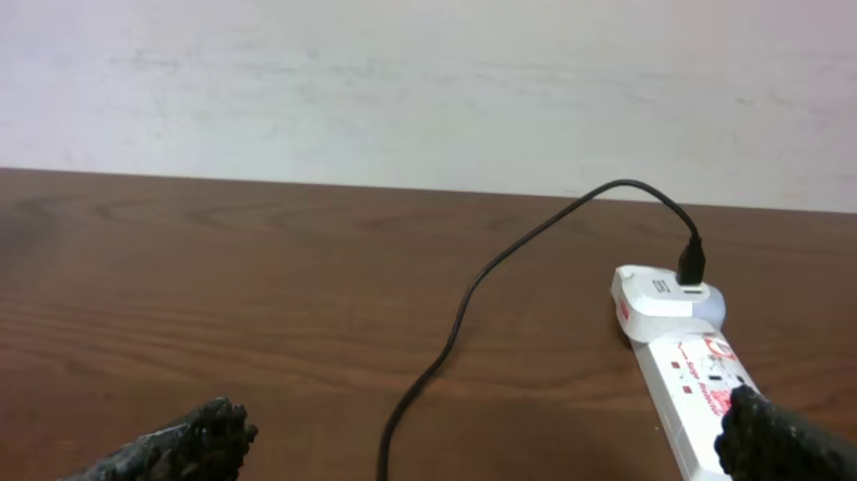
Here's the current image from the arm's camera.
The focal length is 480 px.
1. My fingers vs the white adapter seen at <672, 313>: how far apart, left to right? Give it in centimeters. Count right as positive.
13.7
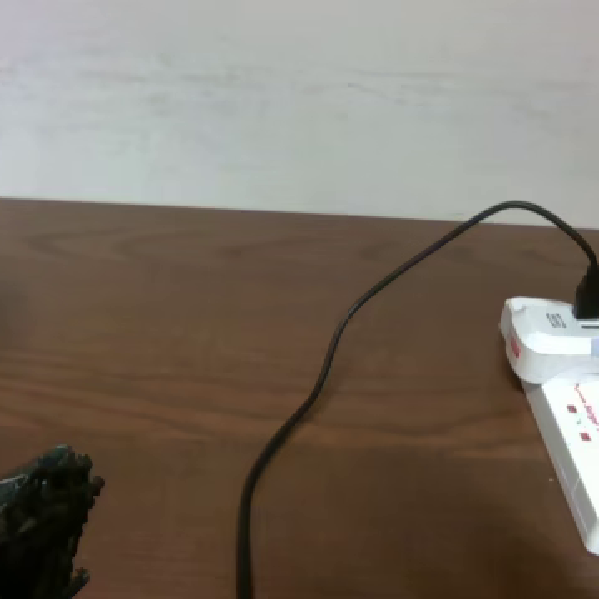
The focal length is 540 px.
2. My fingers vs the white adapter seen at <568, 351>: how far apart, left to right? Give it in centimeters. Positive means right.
13.7
